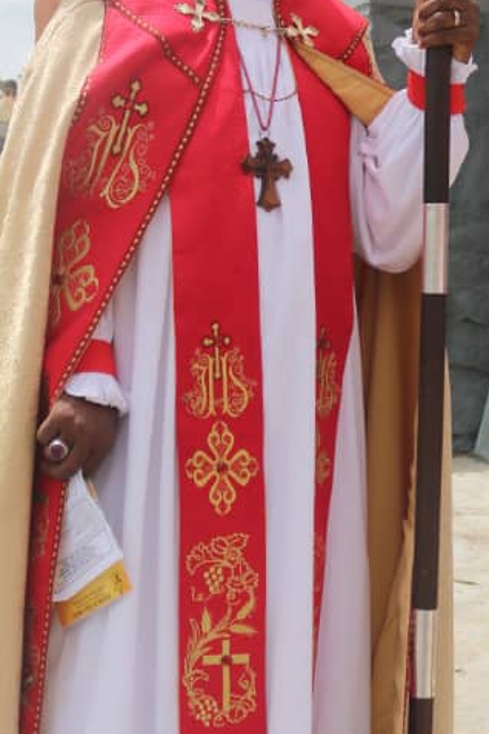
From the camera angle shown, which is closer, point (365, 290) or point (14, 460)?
point (14, 460)

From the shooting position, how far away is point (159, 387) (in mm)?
2249

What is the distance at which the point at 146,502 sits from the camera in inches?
87.4

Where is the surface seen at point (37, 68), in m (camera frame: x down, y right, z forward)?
(-0.49, -0.34, 2.29)

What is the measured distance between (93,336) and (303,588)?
51cm

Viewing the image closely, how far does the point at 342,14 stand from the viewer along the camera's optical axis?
8.17 feet

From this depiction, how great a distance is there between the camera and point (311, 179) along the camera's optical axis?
2298mm

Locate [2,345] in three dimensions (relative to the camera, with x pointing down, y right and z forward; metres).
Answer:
(-0.03, -0.38, 2.20)

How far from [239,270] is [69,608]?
58cm

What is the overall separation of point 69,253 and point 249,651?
2.24ft

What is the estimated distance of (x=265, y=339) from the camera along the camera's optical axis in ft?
7.35

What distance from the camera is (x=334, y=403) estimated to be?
2.33 metres

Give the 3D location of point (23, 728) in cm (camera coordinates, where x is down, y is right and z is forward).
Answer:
(55, -34, 218)

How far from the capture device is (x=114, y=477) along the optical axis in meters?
2.23

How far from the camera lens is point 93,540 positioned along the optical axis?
214 centimetres

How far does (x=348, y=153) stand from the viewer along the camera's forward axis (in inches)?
94.1

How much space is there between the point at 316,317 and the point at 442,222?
0.85ft

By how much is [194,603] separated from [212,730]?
189 millimetres

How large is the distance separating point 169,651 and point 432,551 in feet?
1.44
